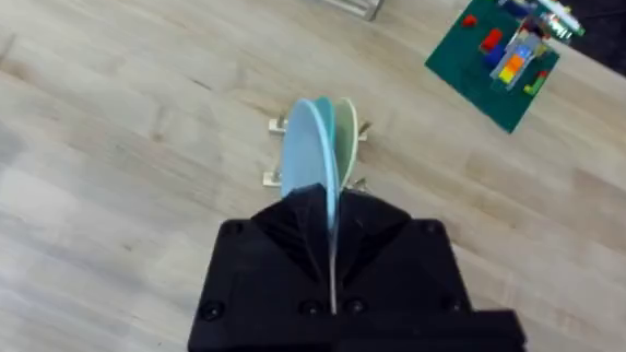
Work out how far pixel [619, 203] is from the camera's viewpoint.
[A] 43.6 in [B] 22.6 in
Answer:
[B] 22.6 in
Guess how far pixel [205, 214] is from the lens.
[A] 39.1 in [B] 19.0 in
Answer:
[B] 19.0 in
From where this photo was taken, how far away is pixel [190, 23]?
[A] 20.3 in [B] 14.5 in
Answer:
[A] 20.3 in
